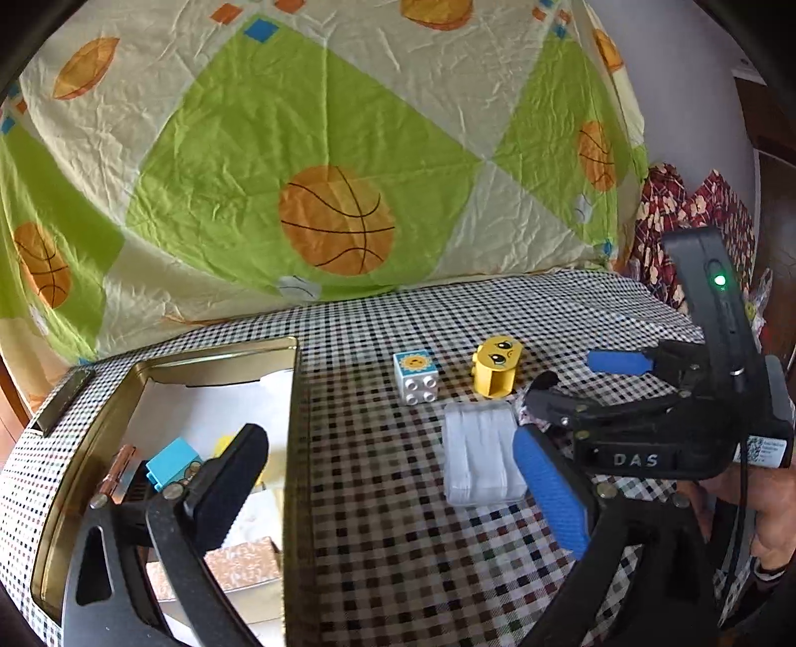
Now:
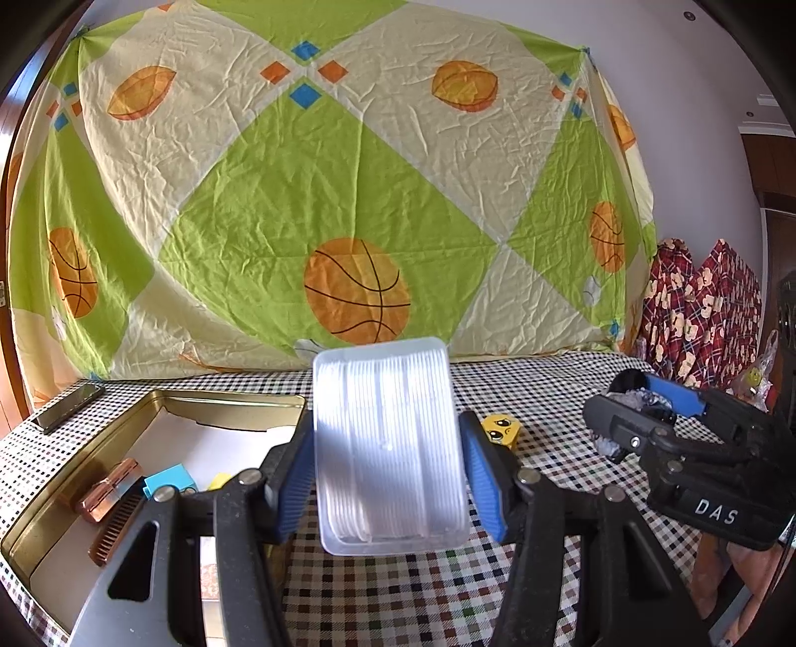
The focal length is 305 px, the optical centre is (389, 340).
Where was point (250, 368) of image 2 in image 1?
[236, 315]
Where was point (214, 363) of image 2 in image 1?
[197, 317]
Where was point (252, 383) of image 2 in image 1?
[240, 330]
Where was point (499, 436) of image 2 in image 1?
[502, 359]
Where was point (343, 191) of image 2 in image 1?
[311, 119]
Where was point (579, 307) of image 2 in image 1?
[570, 225]
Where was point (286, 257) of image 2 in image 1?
[258, 194]
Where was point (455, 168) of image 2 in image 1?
[431, 86]
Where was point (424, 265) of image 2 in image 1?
[405, 185]
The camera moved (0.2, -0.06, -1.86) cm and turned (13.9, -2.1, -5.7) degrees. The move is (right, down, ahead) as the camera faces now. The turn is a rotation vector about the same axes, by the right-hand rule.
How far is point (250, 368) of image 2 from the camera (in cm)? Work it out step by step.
Match in image 1: (236, 315)
Lens distortion: too large to triangulate
Estimated depth ≈ 45.4 cm
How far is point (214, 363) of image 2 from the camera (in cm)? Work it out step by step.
Match in image 1: (197, 317)
Lens distortion: too large to triangulate
Estimated depth ≈ 43.1 cm
